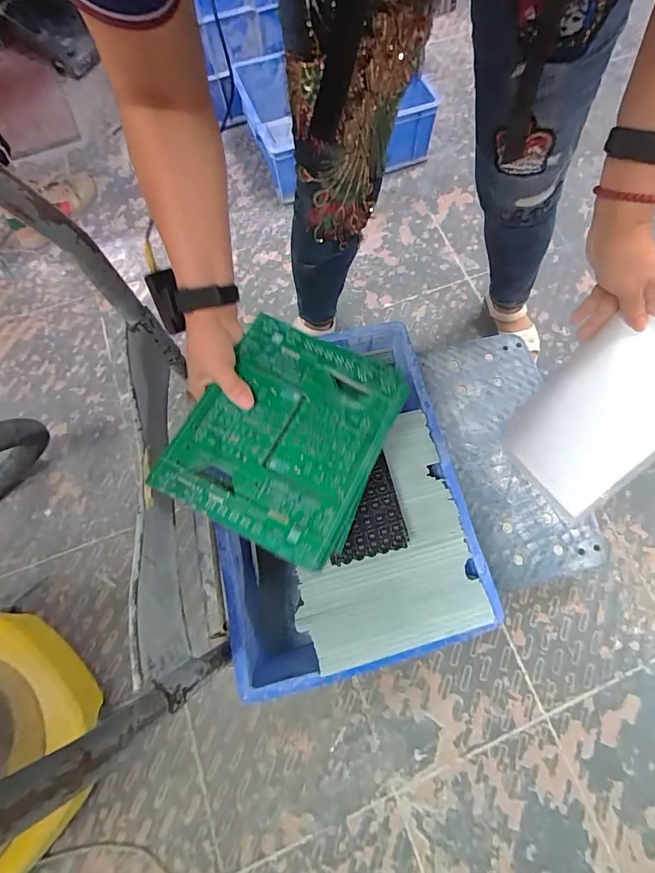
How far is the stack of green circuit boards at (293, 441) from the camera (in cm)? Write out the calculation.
Endpoints: (341, 347), (239, 535)
Physical span ≈ 22.9 cm
Apparent span = sqrt((341 - 239)^2 + (535 - 347)^2) = 214 px
Focal length ≈ 410 px
Depth = focal length * physical span / apparent span = 410 * 22.9 / 214 = 43.9 cm
